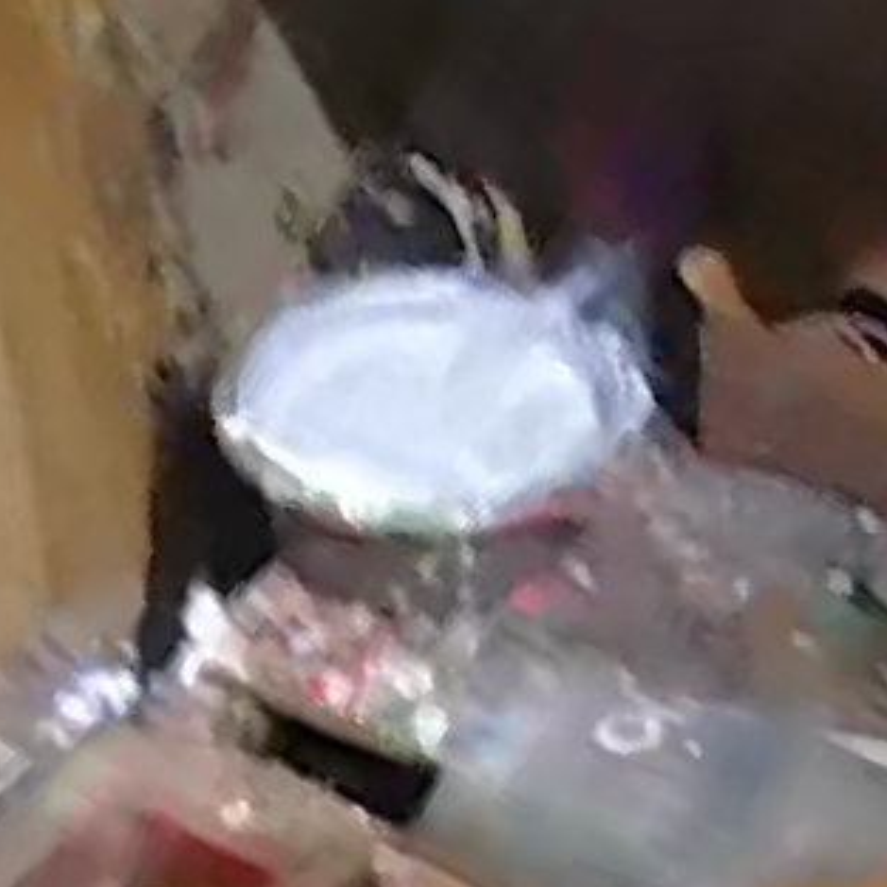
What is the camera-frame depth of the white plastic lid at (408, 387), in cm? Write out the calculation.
Opposite edges: (213, 404), (655, 404)
True size across the line of sight: about 21.2 cm
Apparent size = 655 - 213 = 442 px
Focal length: about 1680 px
Depth = focal length * true size / apparent size = 1680 * 21.2 / 442 = 80.6 cm
